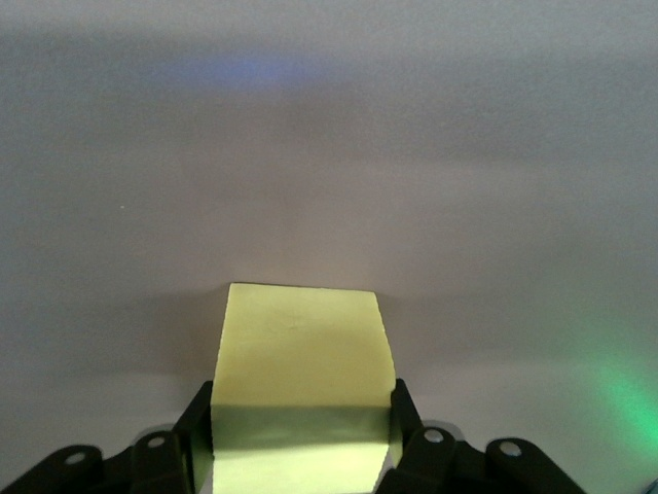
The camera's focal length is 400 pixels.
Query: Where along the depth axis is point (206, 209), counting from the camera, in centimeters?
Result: 14.6
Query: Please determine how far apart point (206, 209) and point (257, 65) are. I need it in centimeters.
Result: 5.4
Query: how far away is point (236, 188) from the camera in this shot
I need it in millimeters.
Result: 142
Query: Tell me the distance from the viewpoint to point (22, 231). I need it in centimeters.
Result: 14.6
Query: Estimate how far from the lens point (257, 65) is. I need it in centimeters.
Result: 12.0
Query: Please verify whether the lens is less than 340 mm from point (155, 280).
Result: Yep
